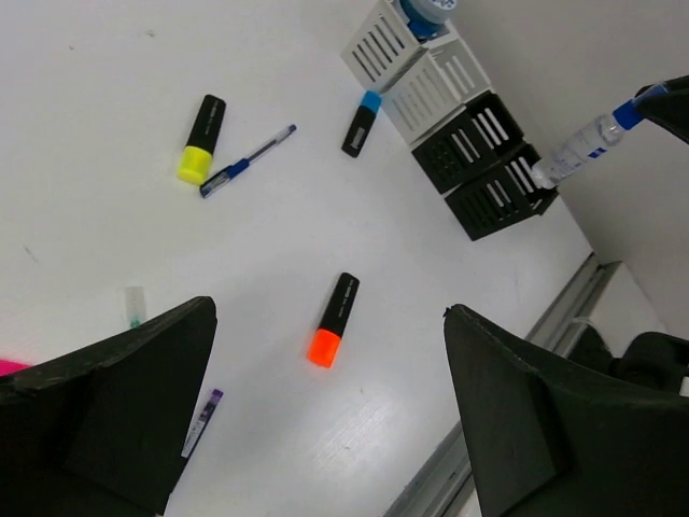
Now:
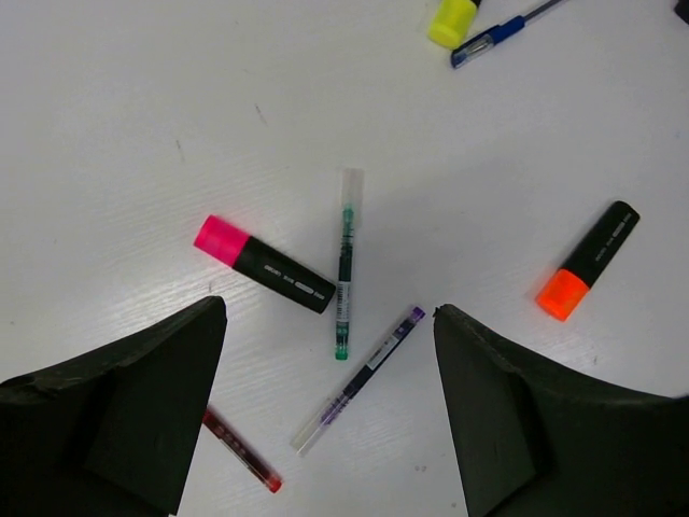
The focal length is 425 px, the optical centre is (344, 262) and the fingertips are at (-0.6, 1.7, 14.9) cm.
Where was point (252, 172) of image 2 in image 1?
[30, 307]
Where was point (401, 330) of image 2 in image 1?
[205, 413]
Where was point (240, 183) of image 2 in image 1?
[18, 320]
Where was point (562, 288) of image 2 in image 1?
[323, 343]
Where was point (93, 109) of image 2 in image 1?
out of view
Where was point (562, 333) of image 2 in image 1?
[332, 377]
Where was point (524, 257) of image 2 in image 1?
[291, 327]
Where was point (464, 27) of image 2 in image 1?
[205, 169]
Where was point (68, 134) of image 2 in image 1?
out of view
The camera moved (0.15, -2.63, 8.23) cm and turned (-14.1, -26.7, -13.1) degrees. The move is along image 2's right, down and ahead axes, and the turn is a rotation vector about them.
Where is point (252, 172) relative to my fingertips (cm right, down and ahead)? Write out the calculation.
In image 1: (30, 307)
Lens distortion: small, but the shift is too small to rely on once the turn is undone
Depth by eye ≈ 31.2 cm
Right of the camera = (x − centre x) × depth / focal length = (252 − 344) × 31.2 / 425 = -6.8 cm
Down from the camera = (y − centre y) × depth / focal length = (172 − 262) × 31.2 / 425 = -6.6 cm
From the fingertips = (right, down, depth) − fingertips = (-6.8, -6.6, 31.2) − (-0.6, 1.7, 14.9) = (-6.2, -8.3, 16.3) cm
If I closed now, would that point be between the fingertips? no
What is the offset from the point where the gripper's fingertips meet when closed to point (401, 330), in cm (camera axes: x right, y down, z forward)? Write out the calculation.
In image 1: (205, 413)
Lens distortion: small
Corrected for the turn = (205, 413) rotated by (14.1, 26.7, 13.1) degrees = (393, 287)
Disparity in y = 287 − 330 = -43 px
Pixels from centre = 287 − 262 = 25 px
Depth = (focal length × move down − pixels from centre × move ahead) / disparity = (425 × (-2.63) − 25 × 8.23) / (-43) = (-1117.75 − 205.75) / (-43) = -1323.5 / (-43) = 30.8 cm
Right of the camera = (x − centre x) × depth / focal length = (401 − 344) × 30.8 / 425 = 4.1 cm
Down from the camera = (y − centre y) × depth / focal length = (330 − 262) × 30.8 / 425 = 4.9 cm
From the fingertips = (right, down, depth) − fingertips = (4.1, 4.9, 30.8) − (-0.6, 1.7, 14.9) = (4.7, 3.2, 15.9) cm
If I closed now, would that point be between the fingertips? no
